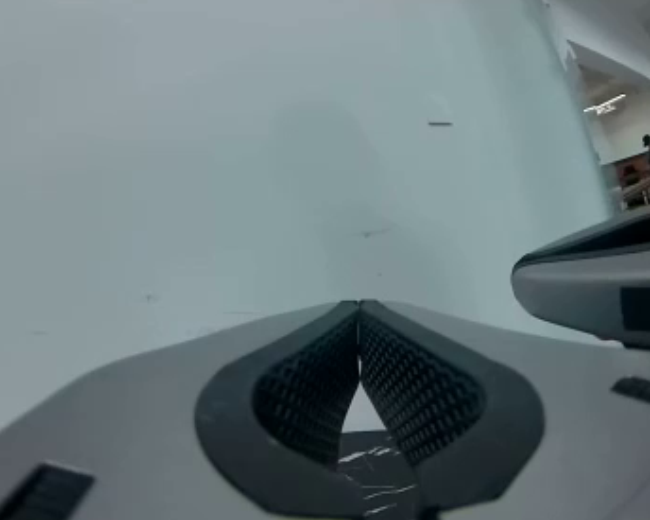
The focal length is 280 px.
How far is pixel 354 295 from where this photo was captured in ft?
2.16

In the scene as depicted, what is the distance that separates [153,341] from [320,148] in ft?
1.78

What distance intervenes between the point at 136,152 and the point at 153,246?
200mm

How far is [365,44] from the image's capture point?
635 millimetres

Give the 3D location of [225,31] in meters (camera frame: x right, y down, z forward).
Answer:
(-0.269, -0.541, 0.540)

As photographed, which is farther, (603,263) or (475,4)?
(475,4)

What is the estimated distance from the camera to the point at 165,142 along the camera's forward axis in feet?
1.76

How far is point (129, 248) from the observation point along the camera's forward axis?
0.54 m

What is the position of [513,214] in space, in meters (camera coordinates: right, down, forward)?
(0.587, -0.112, 0.782)

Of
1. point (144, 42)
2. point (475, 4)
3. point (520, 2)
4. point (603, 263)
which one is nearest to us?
point (603, 263)

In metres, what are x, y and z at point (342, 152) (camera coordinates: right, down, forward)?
(0.040, -0.251, 0.637)

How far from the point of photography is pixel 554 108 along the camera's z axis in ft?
2.81

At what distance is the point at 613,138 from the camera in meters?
3.85

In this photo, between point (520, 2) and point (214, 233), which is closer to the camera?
point (214, 233)

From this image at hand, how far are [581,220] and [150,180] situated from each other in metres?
1.43

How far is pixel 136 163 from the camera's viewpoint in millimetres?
527

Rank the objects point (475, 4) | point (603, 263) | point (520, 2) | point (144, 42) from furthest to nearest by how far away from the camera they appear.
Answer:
point (520, 2)
point (475, 4)
point (144, 42)
point (603, 263)

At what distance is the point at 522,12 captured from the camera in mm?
822

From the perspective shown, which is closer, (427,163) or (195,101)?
(195,101)

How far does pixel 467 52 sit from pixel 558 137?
541mm

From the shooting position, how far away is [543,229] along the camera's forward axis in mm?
823

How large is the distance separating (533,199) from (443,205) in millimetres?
407

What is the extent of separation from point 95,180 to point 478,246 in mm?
950
